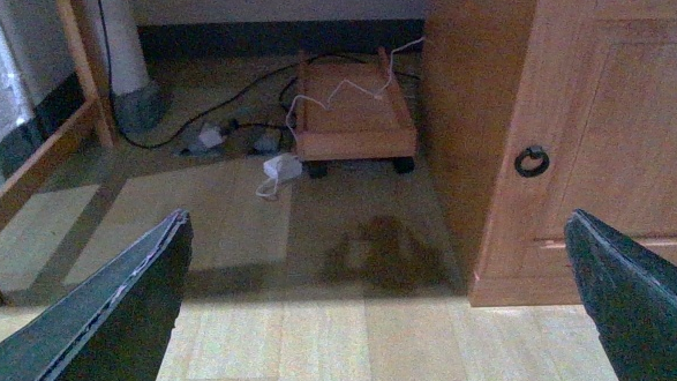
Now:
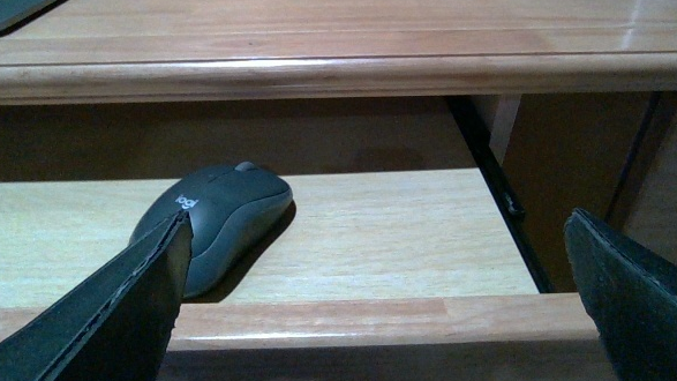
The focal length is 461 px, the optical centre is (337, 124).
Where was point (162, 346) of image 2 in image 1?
on the gripper
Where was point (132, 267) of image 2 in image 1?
on the gripper
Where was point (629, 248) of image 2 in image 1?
on the gripper
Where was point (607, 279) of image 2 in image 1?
on the gripper
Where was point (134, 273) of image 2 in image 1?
on the gripper
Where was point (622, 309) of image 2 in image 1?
on the gripper
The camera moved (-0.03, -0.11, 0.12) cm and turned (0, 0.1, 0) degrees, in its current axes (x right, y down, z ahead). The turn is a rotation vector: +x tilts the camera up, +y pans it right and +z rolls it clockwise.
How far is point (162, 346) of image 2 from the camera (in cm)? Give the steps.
In image 1: it moves with the camera, so can't triangulate
Depth by eye ≈ 8.8 cm
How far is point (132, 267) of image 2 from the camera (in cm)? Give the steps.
In image 1: it moves with the camera, so can't triangulate
Depth by eye ≈ 7.9 cm
